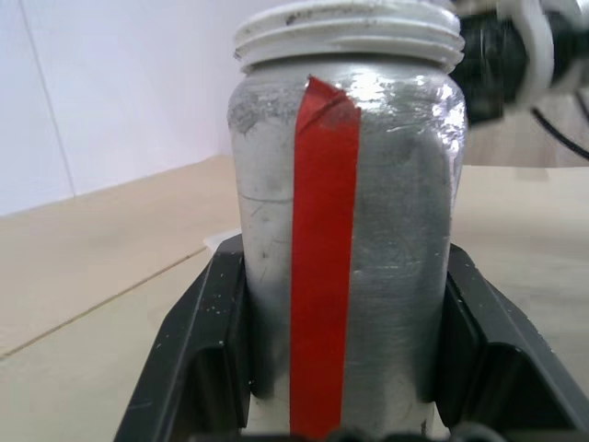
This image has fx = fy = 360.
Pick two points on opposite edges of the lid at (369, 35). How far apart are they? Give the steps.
Actual size ≈ 3.9 cm
Endpoints: (236, 35), (459, 35)
Size in the image = 459 − 236 = 223 px
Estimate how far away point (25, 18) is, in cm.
54.5
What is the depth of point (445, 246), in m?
0.064
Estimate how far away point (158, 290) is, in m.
0.295
